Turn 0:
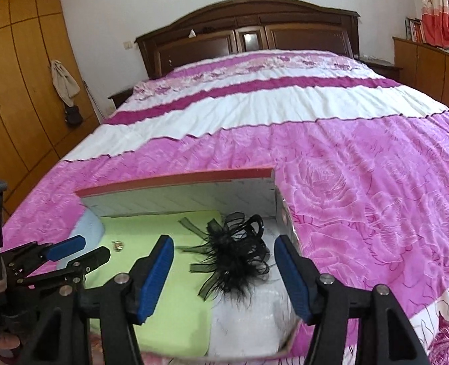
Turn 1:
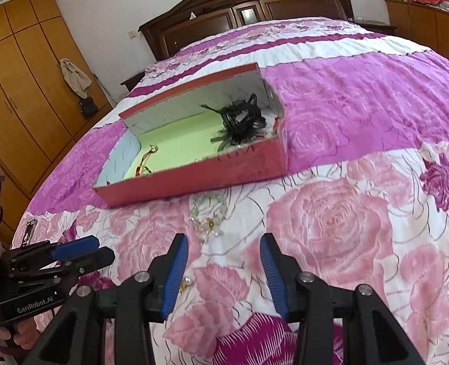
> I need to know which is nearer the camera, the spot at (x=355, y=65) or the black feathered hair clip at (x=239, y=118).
The black feathered hair clip at (x=239, y=118).
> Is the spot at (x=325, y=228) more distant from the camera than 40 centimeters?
No.
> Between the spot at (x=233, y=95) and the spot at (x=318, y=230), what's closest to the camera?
The spot at (x=318, y=230).
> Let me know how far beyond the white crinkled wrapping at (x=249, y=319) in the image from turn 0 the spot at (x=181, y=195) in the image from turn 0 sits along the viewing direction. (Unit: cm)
About 7 centimeters.
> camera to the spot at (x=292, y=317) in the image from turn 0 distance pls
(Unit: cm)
About 15 centimeters.
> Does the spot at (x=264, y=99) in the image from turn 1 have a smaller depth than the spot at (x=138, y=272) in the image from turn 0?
No.
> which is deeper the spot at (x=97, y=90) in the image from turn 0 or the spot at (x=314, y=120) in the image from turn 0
The spot at (x=97, y=90) in the image from turn 0.
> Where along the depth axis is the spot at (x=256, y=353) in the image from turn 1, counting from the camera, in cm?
About 10 centimeters.
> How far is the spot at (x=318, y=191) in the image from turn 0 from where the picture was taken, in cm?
About 25 centimeters.
